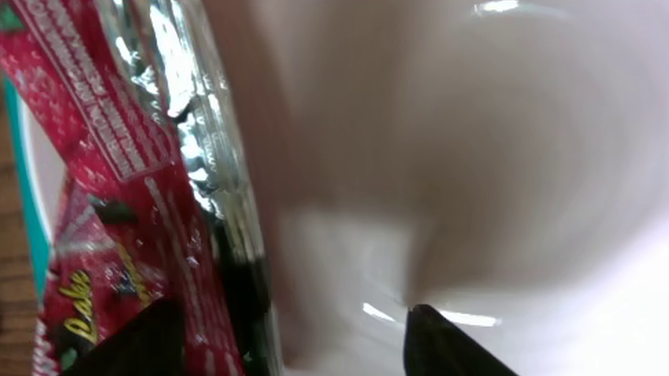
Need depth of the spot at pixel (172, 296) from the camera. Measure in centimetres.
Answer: 9.0
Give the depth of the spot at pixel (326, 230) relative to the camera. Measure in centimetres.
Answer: 10.5
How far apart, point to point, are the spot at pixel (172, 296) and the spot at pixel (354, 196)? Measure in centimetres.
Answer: 4.4
